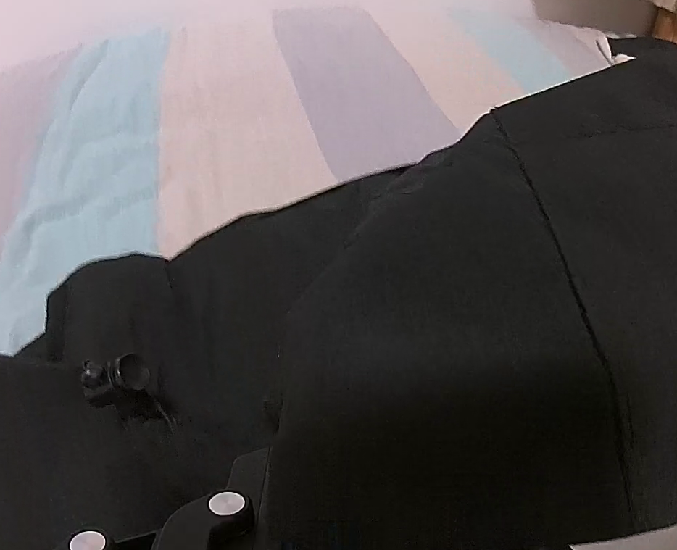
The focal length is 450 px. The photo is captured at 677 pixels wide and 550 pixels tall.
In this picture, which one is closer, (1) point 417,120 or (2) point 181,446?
(2) point 181,446

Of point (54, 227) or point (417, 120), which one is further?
point (417, 120)

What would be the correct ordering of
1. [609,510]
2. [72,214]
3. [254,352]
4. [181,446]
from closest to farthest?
[609,510] < [181,446] < [254,352] < [72,214]

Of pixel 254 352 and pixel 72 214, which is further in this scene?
pixel 72 214

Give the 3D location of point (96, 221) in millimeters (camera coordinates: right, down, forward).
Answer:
(-191, -46, 318)

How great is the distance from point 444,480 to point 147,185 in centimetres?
35.9

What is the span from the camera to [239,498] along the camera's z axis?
0.243ft

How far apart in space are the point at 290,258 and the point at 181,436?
0.369 feet

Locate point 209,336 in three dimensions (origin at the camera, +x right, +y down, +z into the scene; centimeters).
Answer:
(-6.5, 3.1, 21.8)

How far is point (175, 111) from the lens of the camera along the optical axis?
0.425 metres

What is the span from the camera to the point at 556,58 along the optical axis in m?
0.605

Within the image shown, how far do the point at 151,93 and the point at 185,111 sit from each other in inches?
2.69

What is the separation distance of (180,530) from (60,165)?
0.419 m

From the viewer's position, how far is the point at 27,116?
0.421 metres

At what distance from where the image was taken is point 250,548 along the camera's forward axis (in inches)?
2.57

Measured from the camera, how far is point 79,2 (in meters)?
0.525

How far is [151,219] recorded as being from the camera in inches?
12.53

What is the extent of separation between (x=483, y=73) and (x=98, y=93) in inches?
18.91

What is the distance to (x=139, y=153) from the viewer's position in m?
0.379

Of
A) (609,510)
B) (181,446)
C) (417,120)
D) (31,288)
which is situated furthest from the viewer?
(417,120)

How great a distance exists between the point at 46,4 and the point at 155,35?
0.702 ft

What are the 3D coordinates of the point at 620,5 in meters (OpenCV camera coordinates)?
(0.681, -0.660, 0.762)

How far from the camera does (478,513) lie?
0.051 meters
